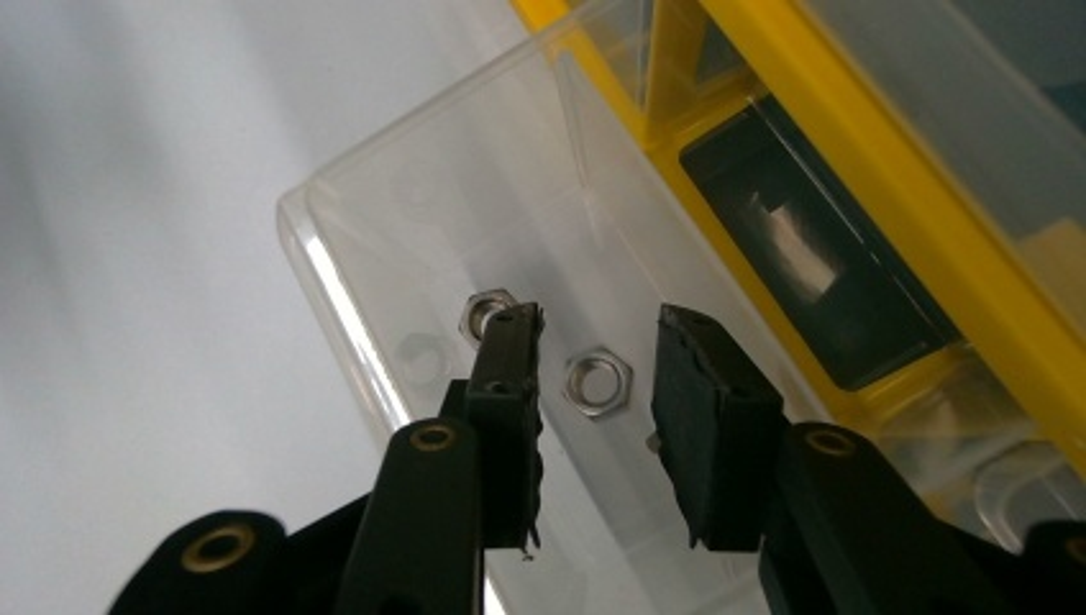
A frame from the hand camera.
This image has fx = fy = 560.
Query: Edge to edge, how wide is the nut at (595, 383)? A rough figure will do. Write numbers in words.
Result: Two centimetres
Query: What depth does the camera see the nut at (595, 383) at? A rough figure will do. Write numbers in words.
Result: Twenty-one centimetres
